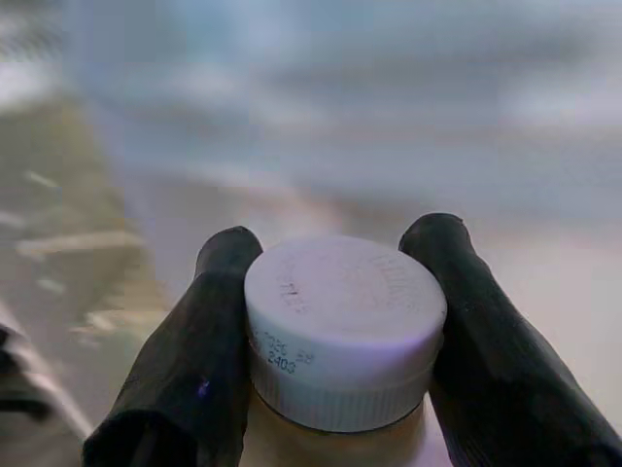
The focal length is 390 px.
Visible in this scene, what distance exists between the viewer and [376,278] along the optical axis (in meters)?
0.071

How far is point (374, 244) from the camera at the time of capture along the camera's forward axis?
0.083 metres

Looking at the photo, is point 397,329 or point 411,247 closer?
point 397,329

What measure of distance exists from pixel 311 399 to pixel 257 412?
0.013m

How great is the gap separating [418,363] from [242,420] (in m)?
0.029

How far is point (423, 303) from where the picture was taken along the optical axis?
66 millimetres

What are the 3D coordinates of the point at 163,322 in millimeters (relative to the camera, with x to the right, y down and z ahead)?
(-24, 15, 63)

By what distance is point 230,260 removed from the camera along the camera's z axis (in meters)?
0.076

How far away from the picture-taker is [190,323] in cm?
6.1

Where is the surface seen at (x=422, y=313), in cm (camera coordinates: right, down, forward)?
(1.8, 1.4, 6.3)

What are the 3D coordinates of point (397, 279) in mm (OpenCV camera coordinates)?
(16, 9, 71)

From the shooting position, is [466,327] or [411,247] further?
[411,247]

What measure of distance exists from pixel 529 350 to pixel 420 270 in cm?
2.3

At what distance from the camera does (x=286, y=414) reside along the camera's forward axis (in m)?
0.065

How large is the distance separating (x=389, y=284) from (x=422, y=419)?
0.080 ft

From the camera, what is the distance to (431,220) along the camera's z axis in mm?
92

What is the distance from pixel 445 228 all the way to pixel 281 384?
4.9 cm

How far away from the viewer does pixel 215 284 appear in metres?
0.069

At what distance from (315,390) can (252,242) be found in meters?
0.037

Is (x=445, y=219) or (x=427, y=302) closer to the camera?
(x=427, y=302)

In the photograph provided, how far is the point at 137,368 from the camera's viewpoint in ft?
0.187
